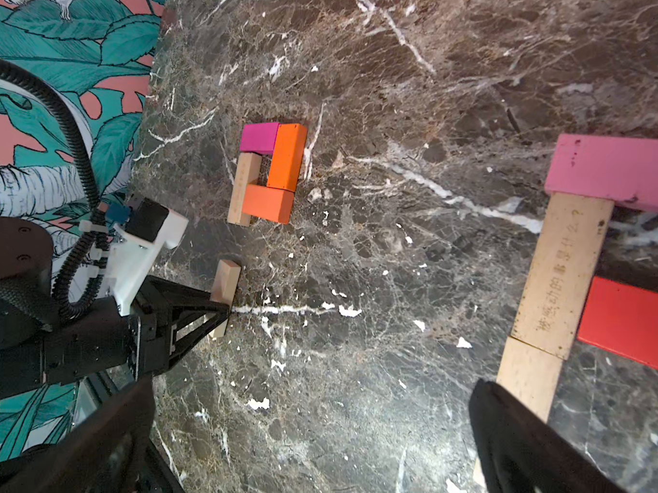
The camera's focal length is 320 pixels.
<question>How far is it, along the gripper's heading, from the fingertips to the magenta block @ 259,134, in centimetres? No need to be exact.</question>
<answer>approximately 28 centimetres</answer>
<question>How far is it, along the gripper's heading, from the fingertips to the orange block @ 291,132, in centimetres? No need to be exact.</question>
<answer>approximately 25 centimetres</answer>
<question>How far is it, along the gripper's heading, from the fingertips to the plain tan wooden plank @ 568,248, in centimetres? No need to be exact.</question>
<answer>approximately 8 centimetres</answer>
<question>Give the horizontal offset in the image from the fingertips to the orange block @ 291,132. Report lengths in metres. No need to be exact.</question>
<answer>0.02 metres left</answer>
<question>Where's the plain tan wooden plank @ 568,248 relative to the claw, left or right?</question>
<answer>right</answer>
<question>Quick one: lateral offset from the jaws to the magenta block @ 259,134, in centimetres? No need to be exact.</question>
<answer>5 centimetres left</answer>
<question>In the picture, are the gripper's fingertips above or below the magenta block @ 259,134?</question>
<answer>below</answer>
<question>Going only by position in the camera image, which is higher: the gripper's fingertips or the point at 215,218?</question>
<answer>the point at 215,218</answer>
